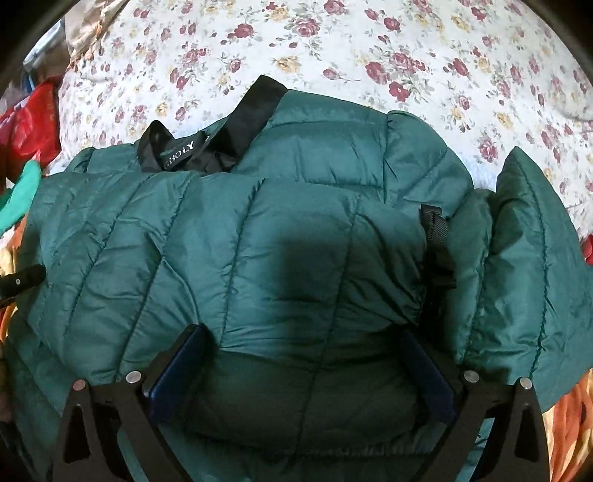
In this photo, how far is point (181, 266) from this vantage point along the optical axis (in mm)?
111

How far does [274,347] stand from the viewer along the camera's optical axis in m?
0.097

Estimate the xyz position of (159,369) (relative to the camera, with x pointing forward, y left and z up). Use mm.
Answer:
(68, 53, -41)

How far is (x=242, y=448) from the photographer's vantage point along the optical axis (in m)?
0.076

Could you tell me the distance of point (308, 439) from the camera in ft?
0.252

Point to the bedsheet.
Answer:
(333, 55)

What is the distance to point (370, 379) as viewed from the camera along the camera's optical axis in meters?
0.088

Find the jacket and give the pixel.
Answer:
[296, 207]

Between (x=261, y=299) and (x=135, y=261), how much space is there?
0.274 ft

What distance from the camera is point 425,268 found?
0.102 m

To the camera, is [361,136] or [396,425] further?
[361,136]

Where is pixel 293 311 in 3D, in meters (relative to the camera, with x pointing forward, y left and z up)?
(0.100, 0.002, -0.022)

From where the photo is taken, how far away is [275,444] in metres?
0.077

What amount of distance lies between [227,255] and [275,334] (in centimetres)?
4.4

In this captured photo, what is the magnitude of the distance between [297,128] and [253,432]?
0.598 feet

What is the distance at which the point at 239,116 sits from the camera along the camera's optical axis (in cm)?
14.2

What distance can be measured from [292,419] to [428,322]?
0.078m

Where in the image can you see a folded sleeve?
[530,241]

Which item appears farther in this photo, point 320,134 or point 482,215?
point 320,134
